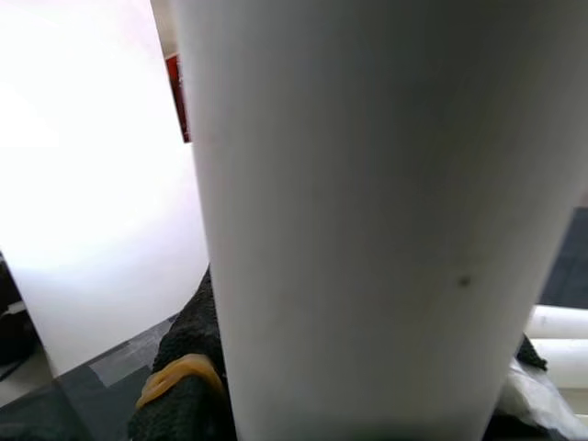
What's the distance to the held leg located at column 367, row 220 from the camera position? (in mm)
48 mm
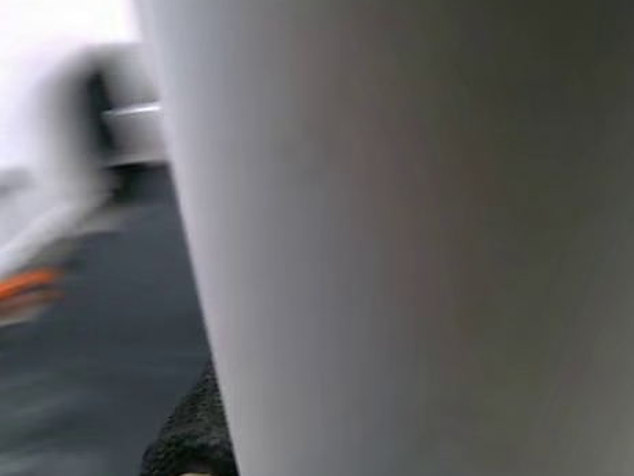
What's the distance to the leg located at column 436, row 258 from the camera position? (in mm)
33 mm
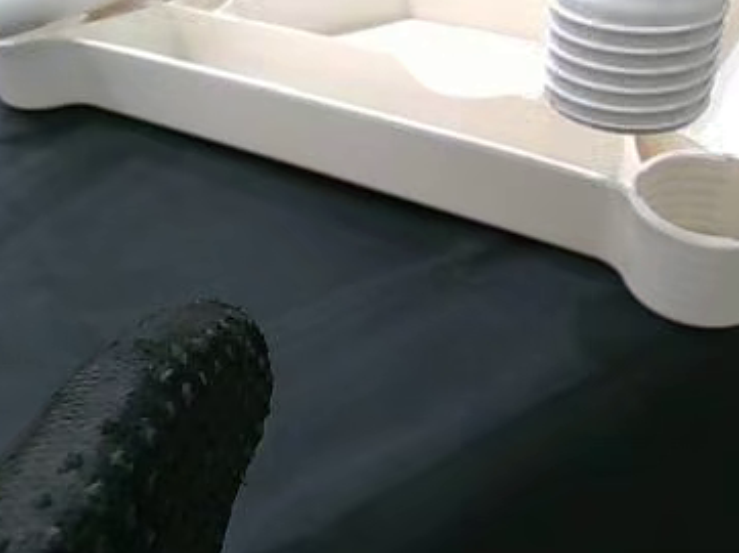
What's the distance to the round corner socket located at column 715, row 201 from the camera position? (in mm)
236 mm
